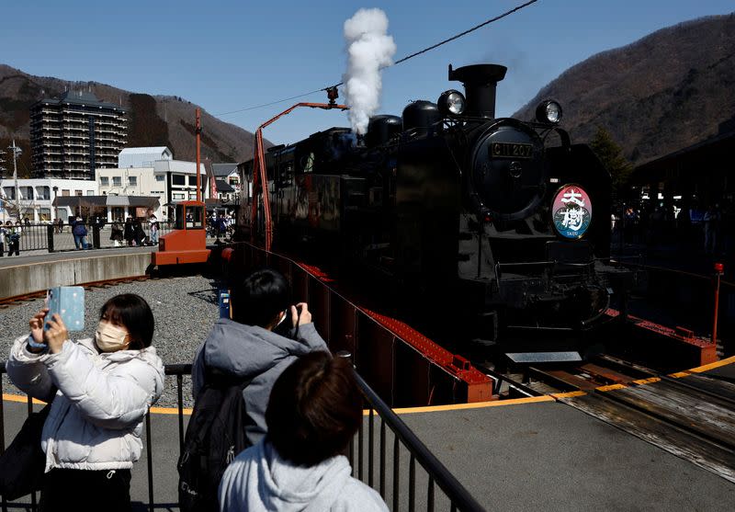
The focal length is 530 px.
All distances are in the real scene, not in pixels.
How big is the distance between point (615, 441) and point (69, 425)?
14.4 feet

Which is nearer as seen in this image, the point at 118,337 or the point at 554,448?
the point at 118,337

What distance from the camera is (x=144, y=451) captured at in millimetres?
4527

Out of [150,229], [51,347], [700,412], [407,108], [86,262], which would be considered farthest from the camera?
[150,229]

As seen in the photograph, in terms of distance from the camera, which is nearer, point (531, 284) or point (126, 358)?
point (126, 358)

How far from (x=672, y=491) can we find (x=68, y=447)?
4.06 metres

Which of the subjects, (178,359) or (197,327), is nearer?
(178,359)

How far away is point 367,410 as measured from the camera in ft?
18.5

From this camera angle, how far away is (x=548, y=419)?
5188 mm

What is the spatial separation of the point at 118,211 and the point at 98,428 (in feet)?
259

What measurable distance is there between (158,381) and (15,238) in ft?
72.5

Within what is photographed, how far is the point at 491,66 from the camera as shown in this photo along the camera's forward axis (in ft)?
24.2

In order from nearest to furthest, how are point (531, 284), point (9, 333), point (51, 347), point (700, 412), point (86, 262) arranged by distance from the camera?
point (51, 347) < point (700, 412) < point (531, 284) < point (9, 333) < point (86, 262)

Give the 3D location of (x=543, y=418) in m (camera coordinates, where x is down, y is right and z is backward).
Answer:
(1.59, 1.72, -5.20)

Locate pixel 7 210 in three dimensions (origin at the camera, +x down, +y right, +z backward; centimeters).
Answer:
(-608, -4855, -7188)

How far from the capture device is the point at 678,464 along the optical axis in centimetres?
440

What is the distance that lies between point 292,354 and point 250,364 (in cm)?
19

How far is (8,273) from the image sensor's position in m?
14.9

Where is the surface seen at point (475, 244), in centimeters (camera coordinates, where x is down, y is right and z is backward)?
(-15, 139, -687)

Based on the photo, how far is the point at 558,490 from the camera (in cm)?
395

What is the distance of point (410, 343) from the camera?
650 centimetres

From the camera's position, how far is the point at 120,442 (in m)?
2.46

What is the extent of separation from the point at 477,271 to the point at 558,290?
1.05m
